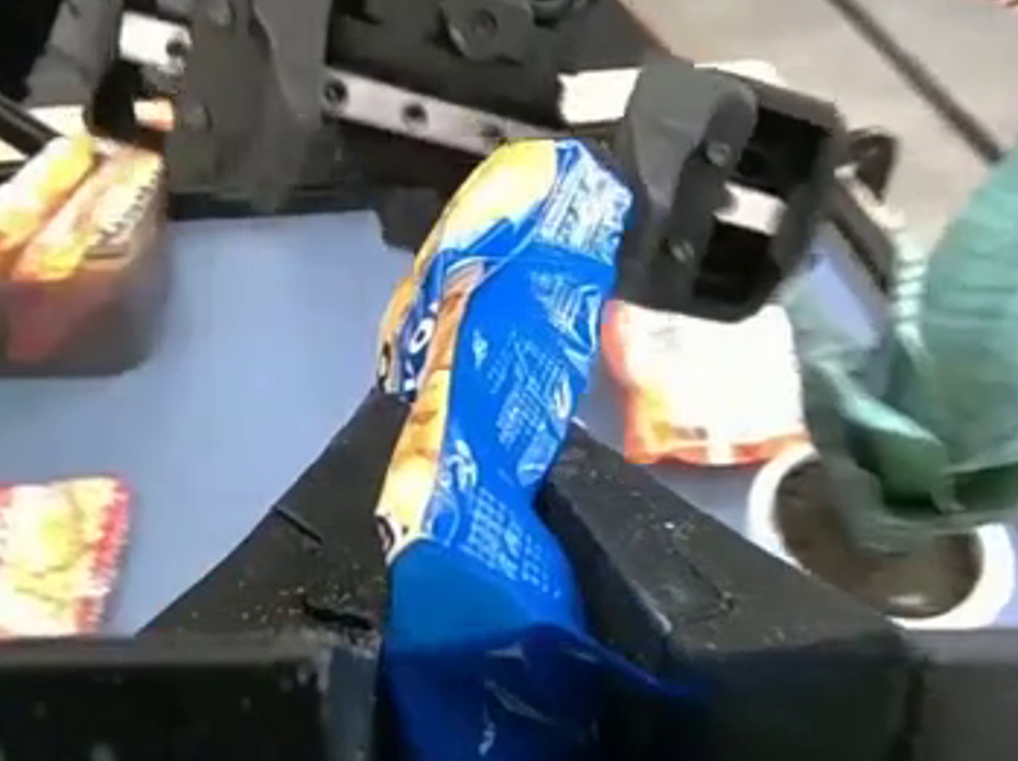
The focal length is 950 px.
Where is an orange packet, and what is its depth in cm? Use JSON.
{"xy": [83, 255], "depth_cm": 52.7}
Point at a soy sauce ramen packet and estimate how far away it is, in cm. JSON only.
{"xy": [497, 669], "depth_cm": 6.5}
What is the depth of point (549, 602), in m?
0.069
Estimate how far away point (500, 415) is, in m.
0.084
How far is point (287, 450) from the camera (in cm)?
53.0
